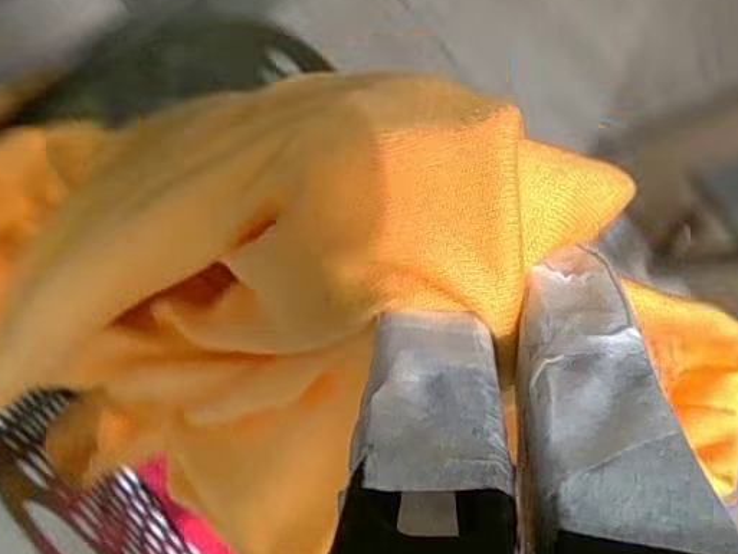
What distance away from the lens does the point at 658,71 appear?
96.9 centimetres

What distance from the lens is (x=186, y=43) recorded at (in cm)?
52.8

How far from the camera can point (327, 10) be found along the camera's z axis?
0.87 meters

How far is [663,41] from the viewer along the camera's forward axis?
97.4 cm

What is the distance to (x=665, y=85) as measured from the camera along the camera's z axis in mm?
970

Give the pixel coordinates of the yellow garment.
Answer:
[242, 236]

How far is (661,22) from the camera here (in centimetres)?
97.5

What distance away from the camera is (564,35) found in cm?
94.4
